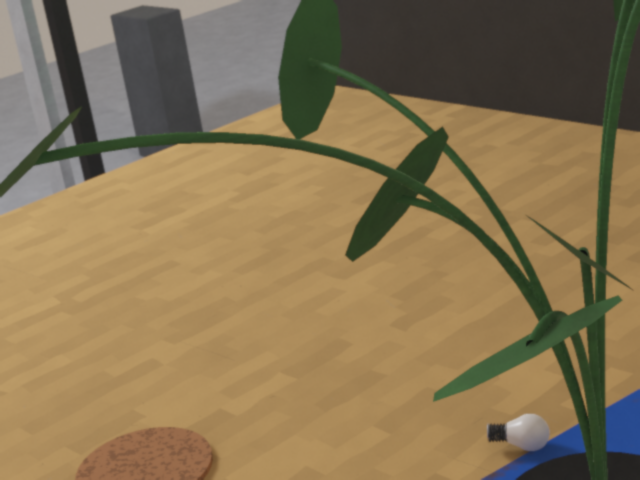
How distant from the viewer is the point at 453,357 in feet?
2.776

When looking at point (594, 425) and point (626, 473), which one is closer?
point (594, 425)

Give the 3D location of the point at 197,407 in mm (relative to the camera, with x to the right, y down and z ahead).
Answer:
(-85, 116, 833)

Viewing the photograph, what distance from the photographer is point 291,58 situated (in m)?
0.623

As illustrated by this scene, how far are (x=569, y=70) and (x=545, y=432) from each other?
620 millimetres

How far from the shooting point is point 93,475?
0.765 m

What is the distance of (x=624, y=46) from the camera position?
1.500 feet

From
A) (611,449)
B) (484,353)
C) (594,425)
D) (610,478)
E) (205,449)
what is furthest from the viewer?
(484,353)

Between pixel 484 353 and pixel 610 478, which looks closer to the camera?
pixel 610 478

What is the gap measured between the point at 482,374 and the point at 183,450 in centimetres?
42.7

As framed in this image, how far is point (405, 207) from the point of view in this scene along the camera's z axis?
0.539 meters

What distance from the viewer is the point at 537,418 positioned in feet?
2.361

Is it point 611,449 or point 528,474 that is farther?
point 611,449

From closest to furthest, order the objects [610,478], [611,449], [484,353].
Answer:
[610,478], [611,449], [484,353]

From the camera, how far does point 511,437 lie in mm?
721

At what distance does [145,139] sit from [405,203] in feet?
0.502

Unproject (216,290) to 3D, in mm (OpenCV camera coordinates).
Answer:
(-87, 42, 1007)

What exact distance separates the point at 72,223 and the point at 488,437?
608 mm

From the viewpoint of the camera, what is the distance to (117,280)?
1.056 m

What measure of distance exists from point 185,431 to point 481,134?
1.952 feet

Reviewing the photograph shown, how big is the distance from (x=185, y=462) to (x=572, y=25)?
0.679m

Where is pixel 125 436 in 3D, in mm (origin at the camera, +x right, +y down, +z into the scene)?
(-130, 132, 803)

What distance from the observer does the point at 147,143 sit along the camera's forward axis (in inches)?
15.91
